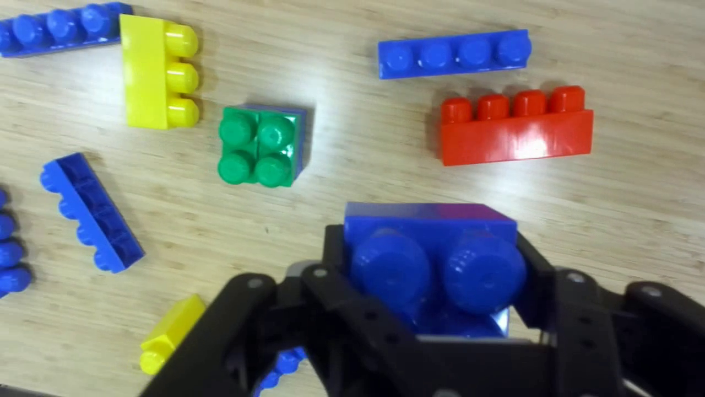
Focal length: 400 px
How far does the blue block at (x=483, y=51) lie from the point of view of this shot? Answer in a sentence.
Measured from the camera, the blue block at (x=483, y=51) is 33.3 cm away.
the blue block at (x=483, y=51), width
Answer in a sentence.
The width across the blue block at (x=483, y=51) works out to 3.1 cm.
Tell me the actual length of the blue block at (x=483, y=51). Answer in a sentence.
From one end to the other, the blue block at (x=483, y=51) is roughly 12.5 cm.
how far away is the yellow brick at (x=157, y=40) from the camera in this shot
Answer in a sentence.
The yellow brick at (x=157, y=40) lies at roughly 35.5 cm from the camera.
